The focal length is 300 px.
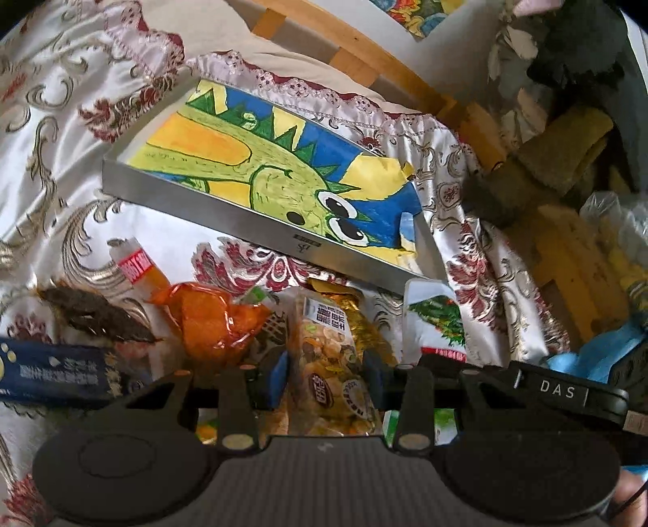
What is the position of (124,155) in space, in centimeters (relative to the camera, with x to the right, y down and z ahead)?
(-17.9, -11.2, 20.4)

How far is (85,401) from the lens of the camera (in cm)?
11.6

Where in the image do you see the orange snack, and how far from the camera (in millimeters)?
(211, 320), 163 millimeters

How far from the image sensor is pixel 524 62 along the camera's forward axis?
410 mm

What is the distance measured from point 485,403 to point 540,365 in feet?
1.322

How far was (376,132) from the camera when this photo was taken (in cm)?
52.9

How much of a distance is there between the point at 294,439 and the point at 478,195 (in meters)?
0.507

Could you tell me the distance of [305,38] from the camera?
1.585 feet

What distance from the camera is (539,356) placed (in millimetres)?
366

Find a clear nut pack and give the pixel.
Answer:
(330, 349)

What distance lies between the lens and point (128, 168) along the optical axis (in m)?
0.175

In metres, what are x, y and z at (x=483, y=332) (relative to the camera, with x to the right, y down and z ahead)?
(0.235, 0.076, 0.403)

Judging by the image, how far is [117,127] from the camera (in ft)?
0.703

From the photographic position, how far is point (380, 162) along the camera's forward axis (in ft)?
1.463

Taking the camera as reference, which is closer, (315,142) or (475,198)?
(315,142)

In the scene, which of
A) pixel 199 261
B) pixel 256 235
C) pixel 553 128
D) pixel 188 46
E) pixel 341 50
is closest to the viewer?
pixel 199 261

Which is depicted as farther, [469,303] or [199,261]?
[469,303]

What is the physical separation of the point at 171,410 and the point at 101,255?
158 millimetres

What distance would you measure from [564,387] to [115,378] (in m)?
0.241

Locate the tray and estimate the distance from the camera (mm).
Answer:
[227,206], 213 mm
